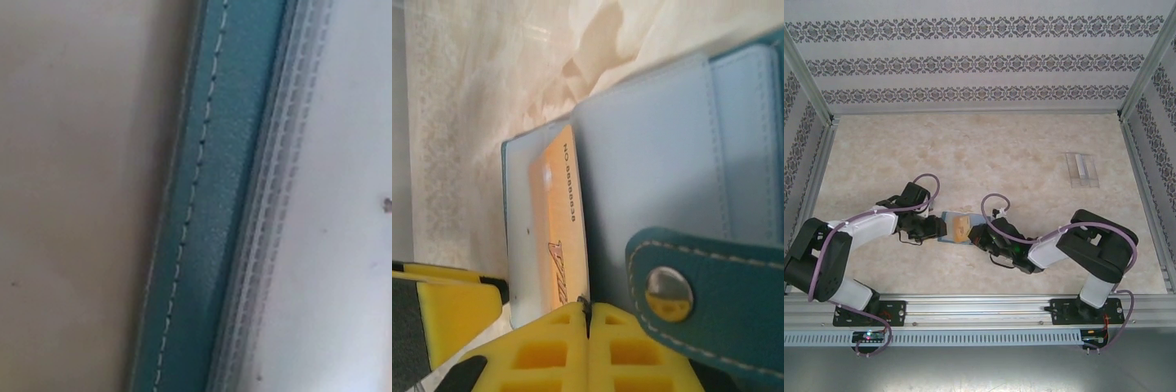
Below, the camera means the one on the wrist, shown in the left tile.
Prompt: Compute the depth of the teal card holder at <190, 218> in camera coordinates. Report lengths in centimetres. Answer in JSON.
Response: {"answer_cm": 8.7}

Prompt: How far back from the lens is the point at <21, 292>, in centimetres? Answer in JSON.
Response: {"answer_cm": 8.4}

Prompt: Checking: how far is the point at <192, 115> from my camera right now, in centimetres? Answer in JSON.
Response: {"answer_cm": 8.2}

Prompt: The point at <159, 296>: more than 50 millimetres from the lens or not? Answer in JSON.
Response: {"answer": true}

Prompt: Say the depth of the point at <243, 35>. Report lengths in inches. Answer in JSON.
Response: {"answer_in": 3.2}

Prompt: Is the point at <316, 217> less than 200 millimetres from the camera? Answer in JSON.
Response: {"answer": true}

